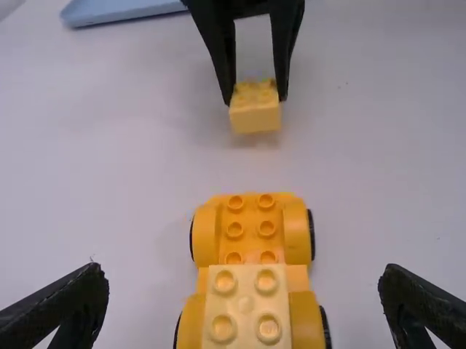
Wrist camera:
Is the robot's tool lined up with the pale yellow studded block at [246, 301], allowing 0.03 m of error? yes
